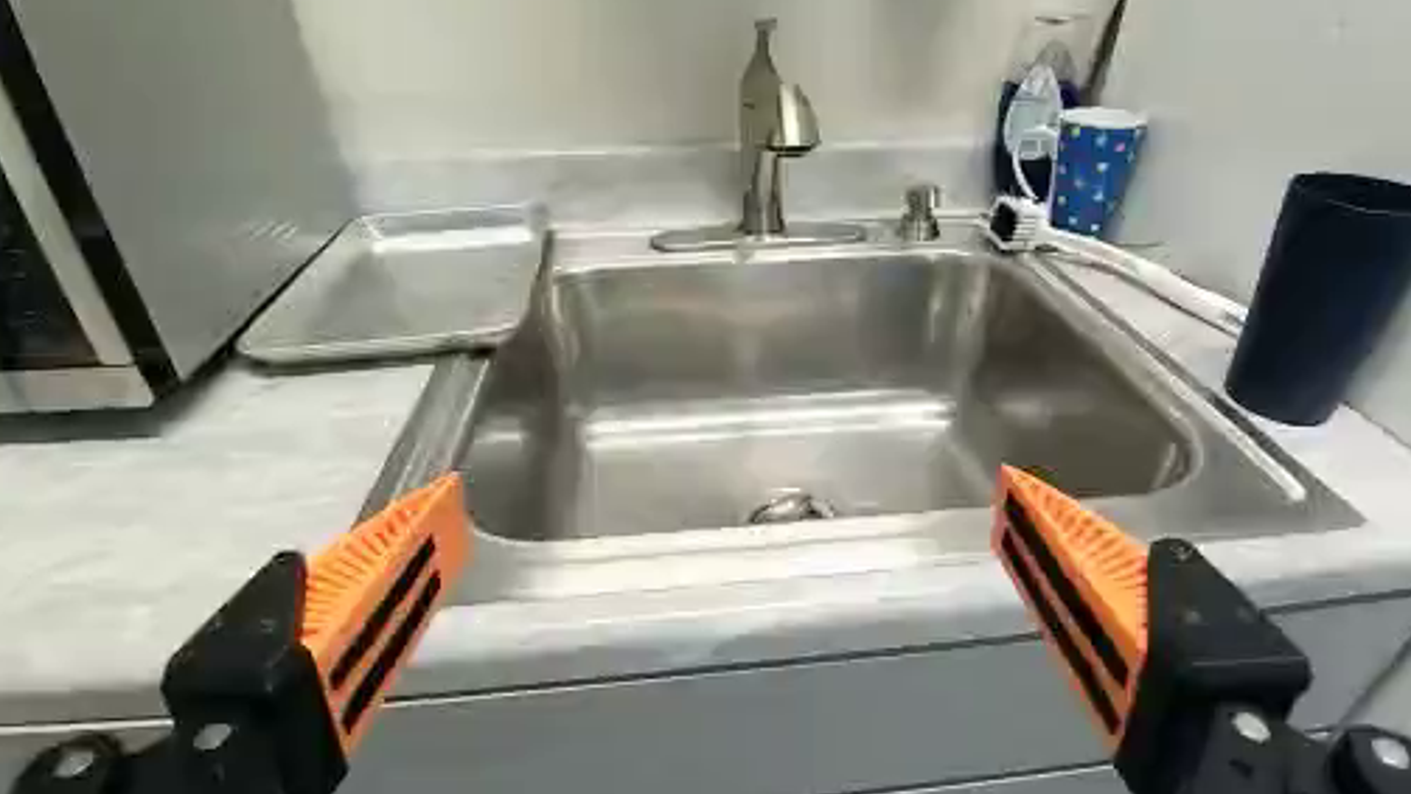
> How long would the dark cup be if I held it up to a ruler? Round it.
18 centimeters
